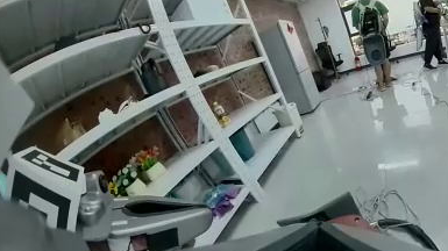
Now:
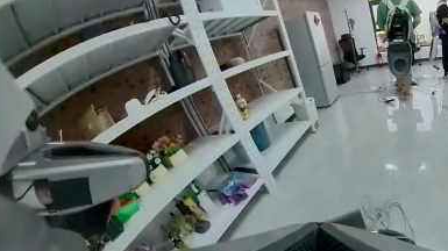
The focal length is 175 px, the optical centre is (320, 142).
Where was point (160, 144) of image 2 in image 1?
[136, 159]
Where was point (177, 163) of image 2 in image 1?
[155, 177]
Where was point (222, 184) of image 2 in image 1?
[206, 196]
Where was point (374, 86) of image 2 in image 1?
[355, 87]
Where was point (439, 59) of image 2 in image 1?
[415, 55]
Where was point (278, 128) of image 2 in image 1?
[262, 137]
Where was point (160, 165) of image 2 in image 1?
[136, 179]
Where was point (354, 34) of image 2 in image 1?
[329, 41]
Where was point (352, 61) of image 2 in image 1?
[330, 68]
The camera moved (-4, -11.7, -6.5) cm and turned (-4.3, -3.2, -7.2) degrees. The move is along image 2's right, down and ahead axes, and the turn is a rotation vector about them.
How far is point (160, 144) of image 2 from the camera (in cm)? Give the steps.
In image 1: (136, 159)
Lens distortion: too large to triangulate
Depth: about 94.6 cm
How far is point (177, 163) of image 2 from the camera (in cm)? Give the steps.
In image 1: (155, 177)
Lens distortion: too large to triangulate
Depth: about 98.7 cm
